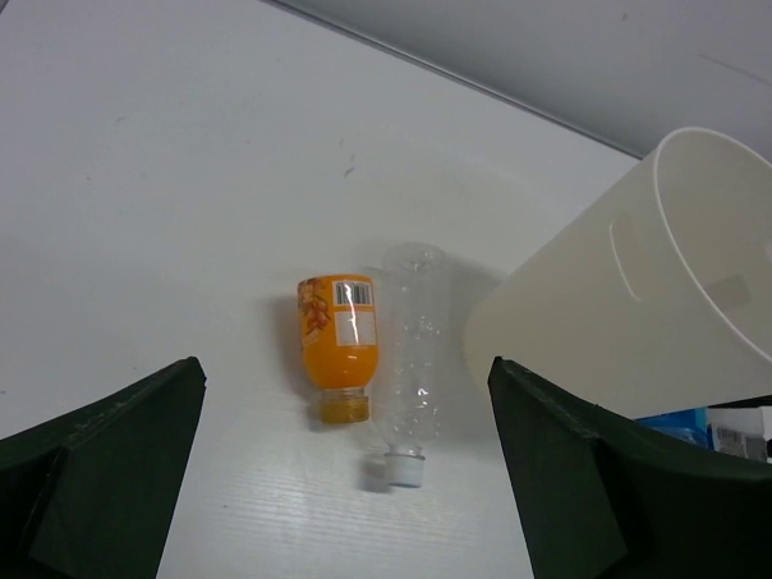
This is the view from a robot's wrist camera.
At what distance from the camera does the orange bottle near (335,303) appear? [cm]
Estimated at 38 centimeters.
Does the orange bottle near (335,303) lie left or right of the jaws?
Looks like left.
